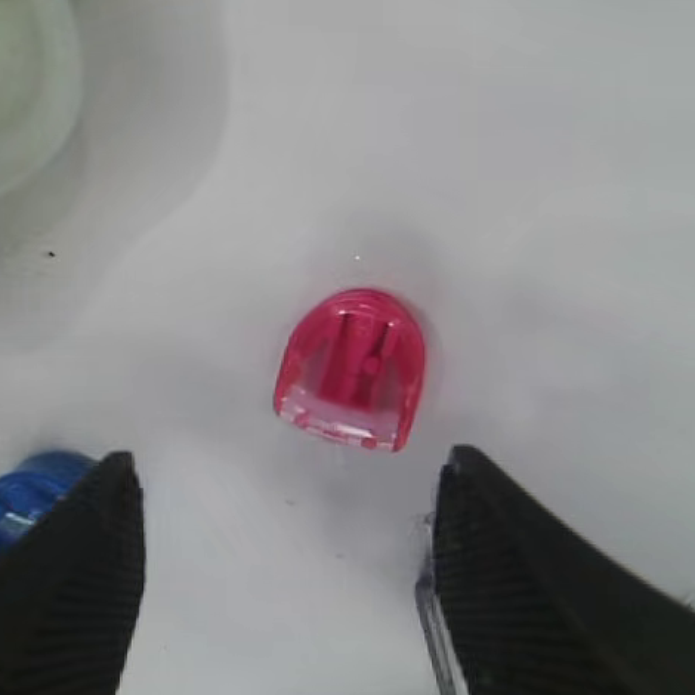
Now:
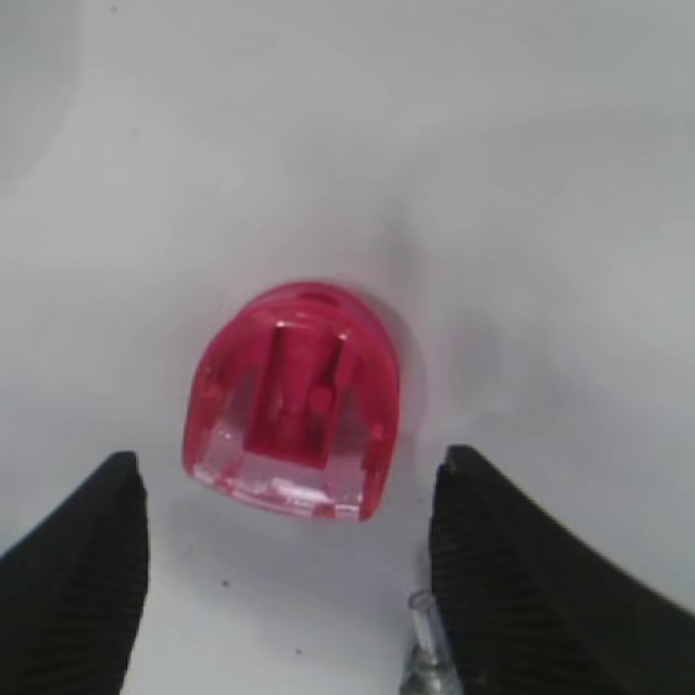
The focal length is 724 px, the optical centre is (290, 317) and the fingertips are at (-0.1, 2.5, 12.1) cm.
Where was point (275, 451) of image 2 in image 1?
[337, 399]
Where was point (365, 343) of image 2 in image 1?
[405, 328]
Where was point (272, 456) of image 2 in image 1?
[335, 403]
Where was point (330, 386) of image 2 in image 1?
[378, 356]
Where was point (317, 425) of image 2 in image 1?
[367, 382]
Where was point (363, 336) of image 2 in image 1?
[403, 323]
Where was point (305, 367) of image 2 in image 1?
[362, 342]
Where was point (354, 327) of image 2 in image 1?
[398, 317]
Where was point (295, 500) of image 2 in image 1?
[349, 435]
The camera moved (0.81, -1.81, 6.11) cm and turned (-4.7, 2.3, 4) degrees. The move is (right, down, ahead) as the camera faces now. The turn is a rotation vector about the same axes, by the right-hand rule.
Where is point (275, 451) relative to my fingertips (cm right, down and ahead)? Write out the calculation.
Match in image 1: (337, 399)
Lens distortion: small
Without the rotation = (337, 399) rotated by (4.7, -2.3, -4) degrees = (311, 337)
Disparity in y = 337 − 451 = -114 px
Pixels from centre = 337 − 317 = 20 px
Depth = (focal length × move down − pixels from centre × move ahead) / disparity = (724 × (-1.81) − 20 × 6.11) / (-114) = (-1310.44 − 122.2) / (-114) = -1432.64 / (-114) = 12.6 cm
Right of the camera = (x − centre x) × depth / focal length = (275 − 290) × 12.6 / 724 = -0.3 cm
Down from the camera = (y − centre y) × depth / focal length = (451 − 317) × 12.6 / 724 = 2.3 cm
Offset = (right, down, depth) − fingertips = (-0.3, 2.3, 12.6) − (-0.1, 2.5, 12.1) = (-0.2, -0.2, 0.5) cm
Between the fingers? yes
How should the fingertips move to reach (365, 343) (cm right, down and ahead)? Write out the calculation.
Match in image 1: (405, 328)
Lens distortion: small
Without the rotation = (405, 328) rotated by (4.7, -2.3, -4) degrees = (374, 262)
Disparity in y = 262 − 343 = -81 px
Pixels from centre = 262 − 317 = -55 px
Depth = (focal length × move down − pixels from centre × move ahead) / disparity = (724 × (-1.81) − (-55) × 6.11) / (-81) = (-1310.44 − (-336.05)) / (-81) = -974.39 / (-81) = 12.0 cm
Right of the camera = (x − centre x) × depth / focal length = (365 − 290) × 12.0 / 724 = 1.2 cm
Down from the camera = (y − centre y) × depth / focal length = (343 − 317) × 12.0 / 724 = 0.4 cm
Offset = (right, down, depth) − fingertips = (1.2, 0.4, 12.0) − (-0.1, 2.5, 12.1) = (1.3, -2.1, -0.1) cm
Between the fingers? no
